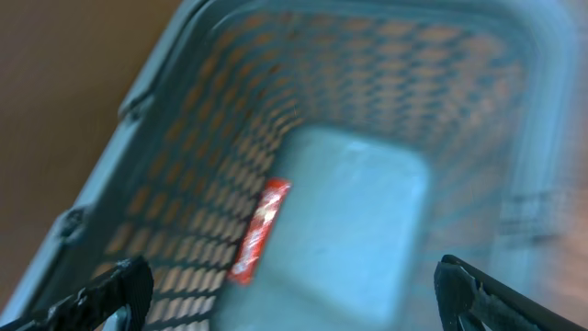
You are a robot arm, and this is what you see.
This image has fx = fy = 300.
**The red-orange plastic packet at pixel 277,188 left of the gripper?**
Yes.

**Measure the gap from the fingertips to the basket at pixel 419,84. Tell me briefly.**
Approximately 25.5 cm.

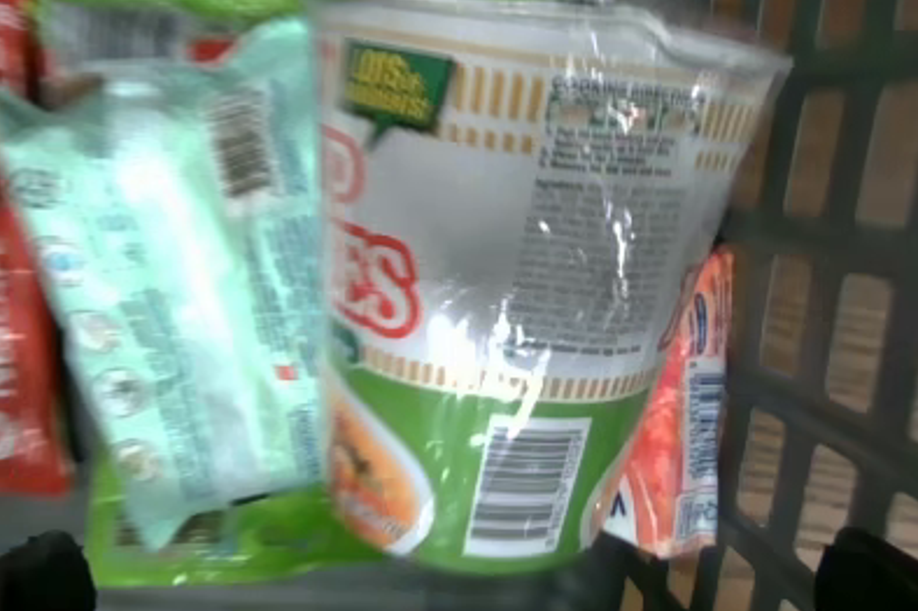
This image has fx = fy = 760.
**The green packet at pixel 273,537 left of the gripper?**
Yes.

